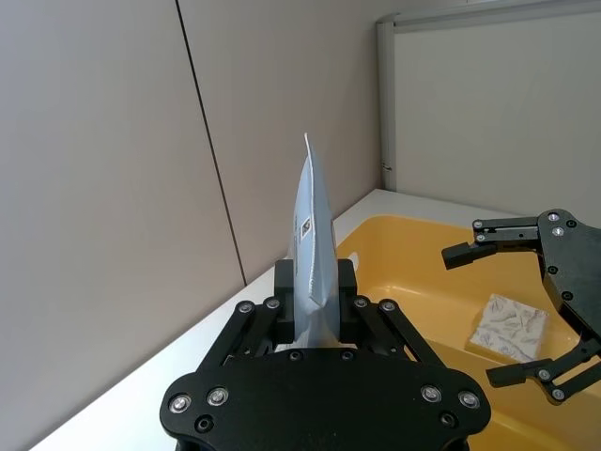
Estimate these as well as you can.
Q1. Does the gap between the lens and the point at (529, 101) exceed 30 centimetres? Answer yes or no.
A1. Yes.

Q2. Does the gap between the lens and the point at (504, 84) exceed 44 centimetres? Answer yes or no.
A2. Yes.

Q3. Does the gap between the lens and the point at (255, 220) exceed 80 centimetres? Answer yes or no.
A3. No.

Q4. Does the gap between the lens and the point at (259, 142) exceed 41 centimetres? Answer yes or no.
A4. Yes.

Q5. Does the gap between the lens and the point at (481, 302) exceed 30 centimetres? Answer yes or no.
A5. Yes.

Q6. Does the gap between the lens and the point at (401, 364) exceed 30 centimetres? Answer yes or no.
A6. No.

Q7. Looking at this photo, what's the depth of the point at (562, 276)? Roughly is fine.
A7. Approx. 20 centimetres.

Q8. What's the straight distance from the point at (562, 276) over to the point at (255, 220)? Roughly is fine.
A8. Approx. 44 centimetres.

